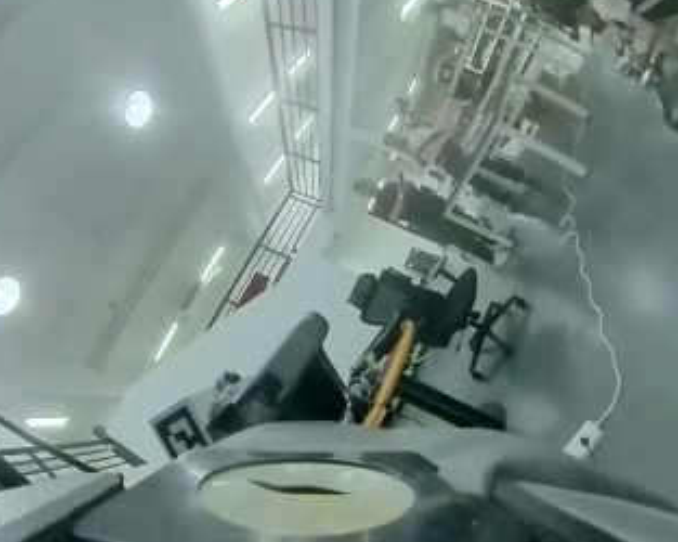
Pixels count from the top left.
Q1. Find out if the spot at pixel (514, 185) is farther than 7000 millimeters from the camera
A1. No.

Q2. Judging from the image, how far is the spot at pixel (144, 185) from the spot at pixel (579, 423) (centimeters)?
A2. approx 661.9 centimeters

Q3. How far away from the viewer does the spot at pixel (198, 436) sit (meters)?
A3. About 0.245 meters.

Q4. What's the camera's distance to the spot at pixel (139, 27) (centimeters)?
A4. Depth: 377.7 centimeters.

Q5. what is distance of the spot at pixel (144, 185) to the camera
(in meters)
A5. I'd estimate 5.408 meters.

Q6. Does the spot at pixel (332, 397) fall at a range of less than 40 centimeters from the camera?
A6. Yes.

